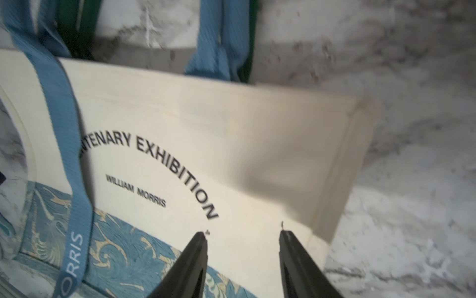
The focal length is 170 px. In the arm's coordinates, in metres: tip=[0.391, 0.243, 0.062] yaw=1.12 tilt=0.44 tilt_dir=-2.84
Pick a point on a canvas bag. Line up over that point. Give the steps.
Canvas bag: pixel (235, 162)
Spot straight below the gripper: (250, 219)
Gap right in the picture ~ -0.010 m
Gap up in the picture ~ 0.039 m
Picture right, in the arm's axes = (cos(yaw), sin(yaw)) = (cos(1.12), sin(1.12)) = (0.436, 0.900)
Picture up, in the arm's axes = (-sin(yaw), cos(yaw)) = (-0.900, 0.436)
Move = gap right * picture right + gap up * picture up = -0.010 * (0.436, 0.900) + 0.039 * (-0.900, 0.436) = (-0.039, 0.008) m
New position = tip + move = (0.391, 0.243) + (-0.039, 0.008) = (0.352, 0.251) m
Distance to move = sqrt((-0.039)**2 + 0.008**2) = 0.040 m
Lined up already (within 0.02 m)? 0.040 >= 0.02, so no
